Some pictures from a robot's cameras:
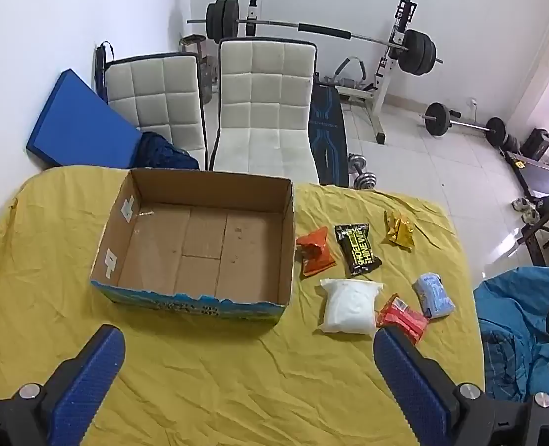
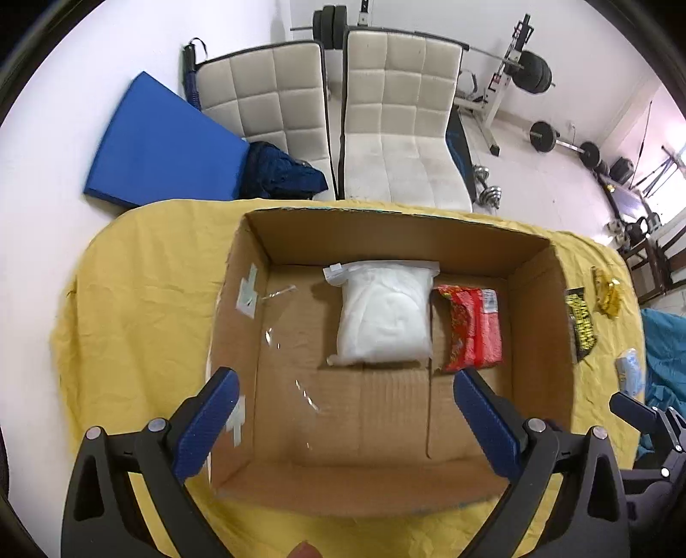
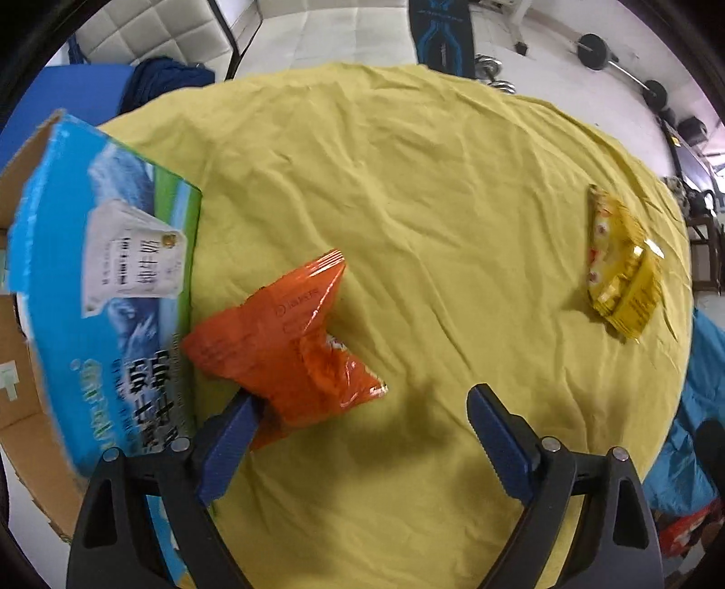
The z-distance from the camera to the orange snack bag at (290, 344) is 10.5 centimetres.
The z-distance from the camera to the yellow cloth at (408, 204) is 14.3 centimetres.
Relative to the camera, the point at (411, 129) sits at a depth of 13.8 centimetres.
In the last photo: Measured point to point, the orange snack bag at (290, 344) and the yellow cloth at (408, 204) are 9.6 centimetres apart.
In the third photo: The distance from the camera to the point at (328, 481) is 15.8 centimetres.
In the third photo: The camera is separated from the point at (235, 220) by 14.2 centimetres.
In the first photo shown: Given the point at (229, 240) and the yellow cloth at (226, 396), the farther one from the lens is the point at (229, 240).
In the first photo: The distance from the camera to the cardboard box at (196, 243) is 61.7 centimetres.
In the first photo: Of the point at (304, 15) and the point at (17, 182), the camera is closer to the point at (17, 182).
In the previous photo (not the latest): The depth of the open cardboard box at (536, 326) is 25.3 centimetres.
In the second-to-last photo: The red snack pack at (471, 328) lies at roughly 26.7 centimetres from the camera.
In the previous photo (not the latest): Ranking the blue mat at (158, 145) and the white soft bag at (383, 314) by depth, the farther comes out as the blue mat.
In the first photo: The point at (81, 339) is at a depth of 46.3 centimetres.
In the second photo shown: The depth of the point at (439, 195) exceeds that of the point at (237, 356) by 52.3 centimetres.
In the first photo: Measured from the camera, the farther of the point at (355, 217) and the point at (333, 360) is the point at (355, 217).
